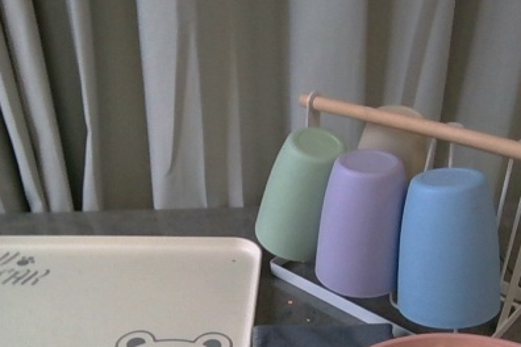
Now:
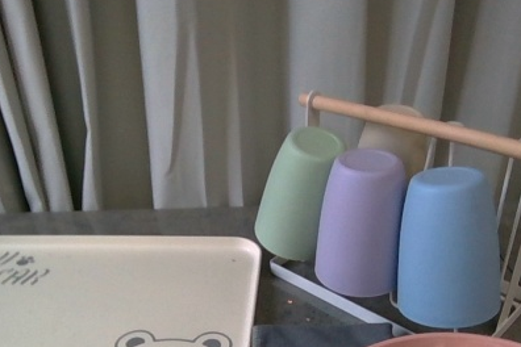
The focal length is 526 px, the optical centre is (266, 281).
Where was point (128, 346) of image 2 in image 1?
[128, 346]
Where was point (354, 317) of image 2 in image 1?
[354, 317]
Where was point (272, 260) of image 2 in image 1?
[273, 261]
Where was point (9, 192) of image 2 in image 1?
[10, 192]
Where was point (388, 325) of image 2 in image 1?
[388, 325]
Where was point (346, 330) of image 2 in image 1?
[346, 331]
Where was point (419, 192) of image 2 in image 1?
[419, 193]
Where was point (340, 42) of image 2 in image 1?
[340, 43]
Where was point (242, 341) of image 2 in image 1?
[243, 341]
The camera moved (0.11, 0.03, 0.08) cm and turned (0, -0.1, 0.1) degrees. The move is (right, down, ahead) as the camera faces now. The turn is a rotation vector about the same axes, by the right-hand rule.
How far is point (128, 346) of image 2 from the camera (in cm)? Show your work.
Match in image 1: (128, 346)
Lens distortion: small
Corrected for the turn = (128, 346) rotated by (0, 0.1, -0.1) degrees = (129, 346)
Disparity in x = 129 - 128 = 1 px, too small to triangulate
Depth ≈ 46.3 cm
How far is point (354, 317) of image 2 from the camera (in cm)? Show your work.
Match in image 1: (354, 317)
Lens distortion: small
Corrected for the turn = (354, 317) rotated by (0, 0.1, -0.1) degrees = (355, 317)
Disparity in x = 355 - 354 = 1 px, too small to triangulate
Depth ≈ 49.0 cm
